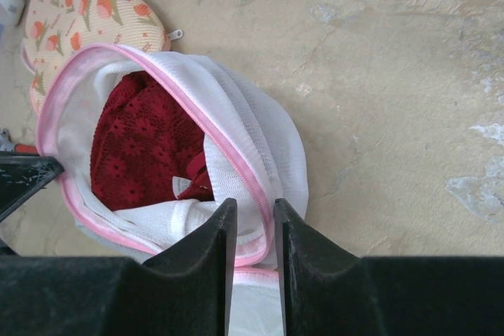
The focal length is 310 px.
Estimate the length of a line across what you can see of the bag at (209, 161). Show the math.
Actual size ≈ 18.9 cm
Edges: (36, 138), (306, 175)
Size in the image = √((306 - 36)² + (175 - 138)²) = 273 px
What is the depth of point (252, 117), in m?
0.16
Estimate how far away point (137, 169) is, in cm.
20.2
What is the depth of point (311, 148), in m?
0.23
